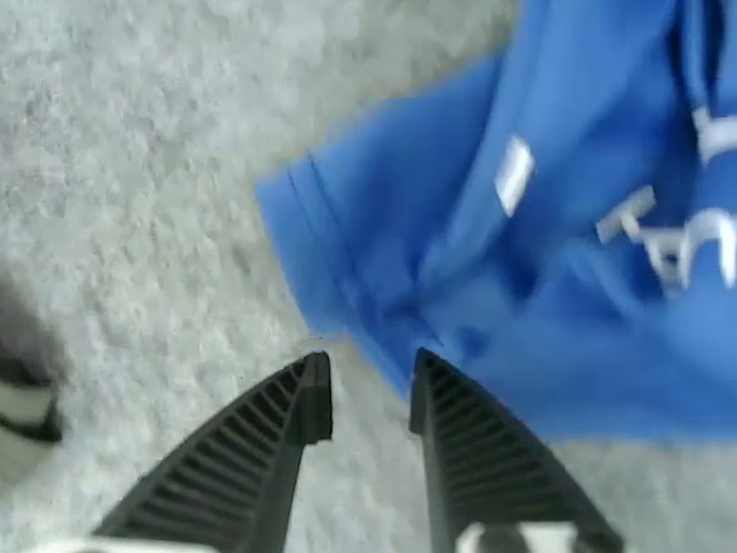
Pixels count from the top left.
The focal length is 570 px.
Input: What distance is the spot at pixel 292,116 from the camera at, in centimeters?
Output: The spot at pixel 292,116 appears at a camera distance of 17.9cm.
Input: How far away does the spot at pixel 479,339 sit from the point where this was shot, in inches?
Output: Relative to the camera, the spot at pixel 479,339 sits at a depth of 6.4in.
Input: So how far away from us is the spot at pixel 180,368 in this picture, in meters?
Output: The camera is separated from the spot at pixel 180,368 by 0.182m.
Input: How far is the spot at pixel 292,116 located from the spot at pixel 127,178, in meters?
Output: The 3D distance between the spot at pixel 292,116 and the spot at pixel 127,178 comes to 0.059m.
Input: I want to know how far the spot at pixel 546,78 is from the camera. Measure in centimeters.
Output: The spot at pixel 546,78 appears at a camera distance of 14.5cm.
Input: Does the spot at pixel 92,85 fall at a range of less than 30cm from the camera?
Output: yes
